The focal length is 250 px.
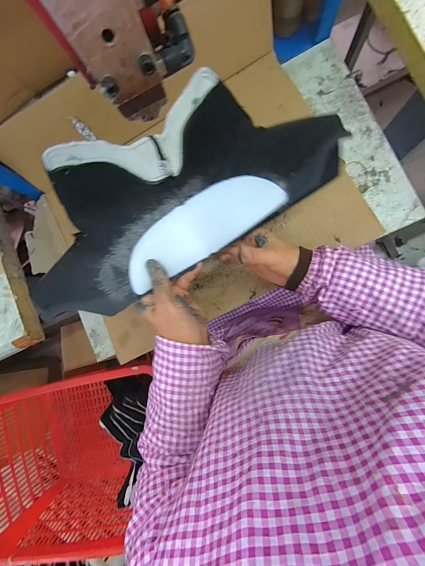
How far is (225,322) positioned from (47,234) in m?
0.425

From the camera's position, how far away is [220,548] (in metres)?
0.162

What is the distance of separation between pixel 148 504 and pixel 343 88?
68.9 centimetres

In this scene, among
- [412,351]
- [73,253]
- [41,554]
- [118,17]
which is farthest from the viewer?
[41,554]

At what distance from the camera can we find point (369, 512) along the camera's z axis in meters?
0.138

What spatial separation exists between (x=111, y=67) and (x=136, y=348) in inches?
17.37

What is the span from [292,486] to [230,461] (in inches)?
2.26

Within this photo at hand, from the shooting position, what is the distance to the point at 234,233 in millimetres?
317

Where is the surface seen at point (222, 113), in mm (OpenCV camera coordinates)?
(12, -206, 303)

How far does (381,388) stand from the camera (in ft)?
0.698

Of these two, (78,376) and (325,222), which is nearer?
(325,222)

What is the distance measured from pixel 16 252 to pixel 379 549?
66.4cm

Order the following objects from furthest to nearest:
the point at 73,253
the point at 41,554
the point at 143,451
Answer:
the point at 41,554
the point at 143,451
the point at 73,253

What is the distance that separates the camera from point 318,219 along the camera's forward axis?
17.11 inches

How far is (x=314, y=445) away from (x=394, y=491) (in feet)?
0.199

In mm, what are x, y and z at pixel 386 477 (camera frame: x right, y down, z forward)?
(102, 114, 146)

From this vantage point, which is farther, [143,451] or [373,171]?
[373,171]

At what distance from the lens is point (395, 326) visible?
293 millimetres

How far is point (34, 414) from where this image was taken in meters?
0.838

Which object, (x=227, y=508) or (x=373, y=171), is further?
(x=373, y=171)

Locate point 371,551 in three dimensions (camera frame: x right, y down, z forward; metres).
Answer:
(0.080, 0.135, 0.125)

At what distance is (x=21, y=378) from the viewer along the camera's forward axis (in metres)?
1.018

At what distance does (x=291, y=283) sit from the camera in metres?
0.335
